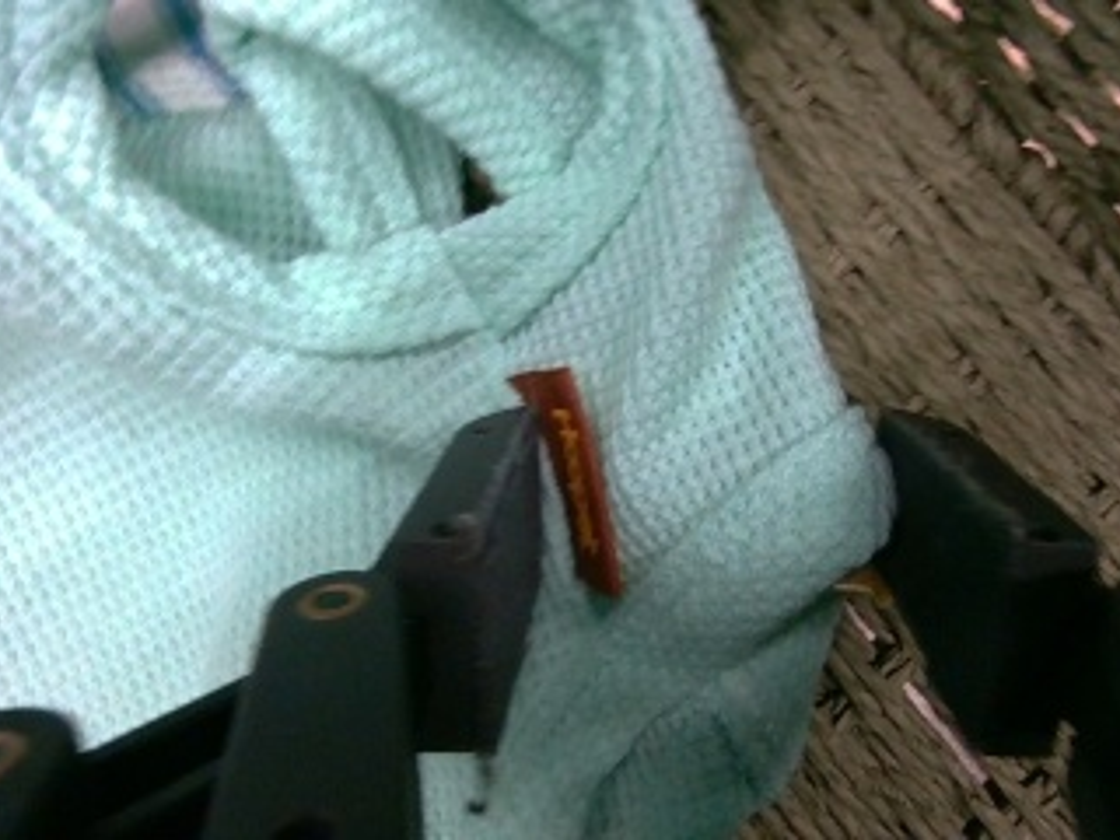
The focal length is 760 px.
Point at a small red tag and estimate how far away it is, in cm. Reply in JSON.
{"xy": [582, 481], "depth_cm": 9.0}
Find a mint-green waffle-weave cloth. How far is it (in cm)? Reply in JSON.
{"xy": [250, 383], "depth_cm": 8.8}
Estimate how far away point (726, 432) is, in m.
0.09
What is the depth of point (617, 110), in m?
0.09
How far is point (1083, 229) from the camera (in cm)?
11.2
